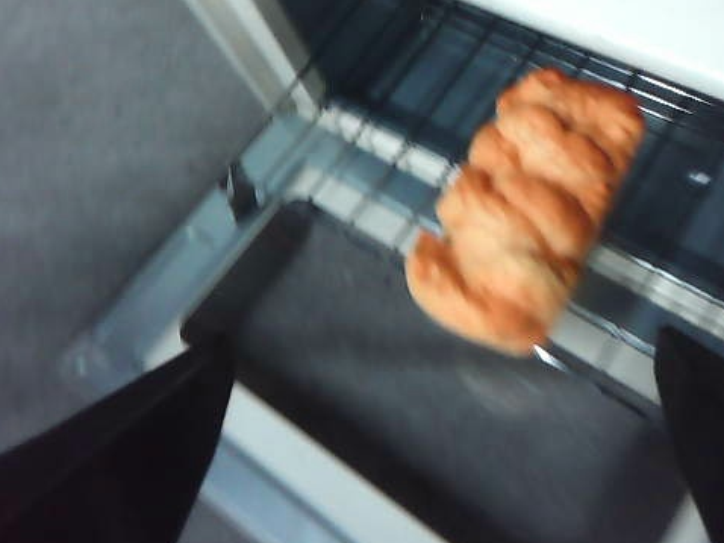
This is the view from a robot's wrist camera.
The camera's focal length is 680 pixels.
Question: teleop check: sideways distance from claw to the loaf at (526, 207)? Answer in a sentence.
Answer: The side offset from the fingertips to the loaf at (526, 207) works out to 2.6 cm to the right.

Question: Would moving the gripper 14 cm in its pointing direction leave it still before the loaf at (526, 207)? Reply YES or NO.
Answer: NO.

